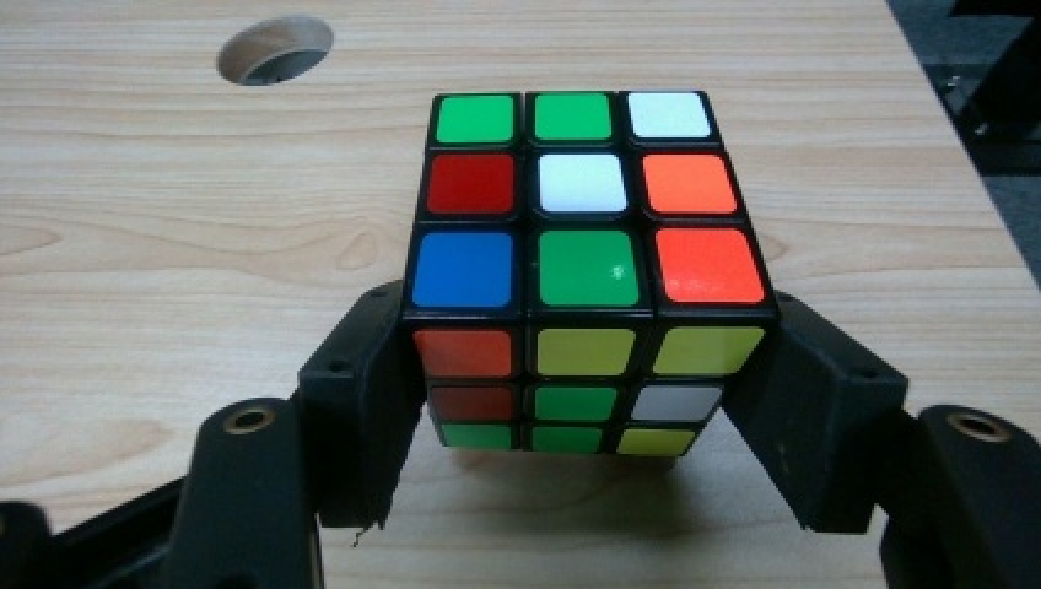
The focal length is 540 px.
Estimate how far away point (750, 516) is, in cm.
11.5
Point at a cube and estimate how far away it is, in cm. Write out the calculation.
Pixel: (590, 303)
Endpoints: (406, 273), (767, 273)
Size in pixels = 767 - 406 = 361 px
True size ~ 5.2 cm
Distance = focal length * true size / size in pixels = 540 * 5.2 / 361 = 7.8 cm
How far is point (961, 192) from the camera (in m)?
0.16
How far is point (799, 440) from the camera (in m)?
0.07
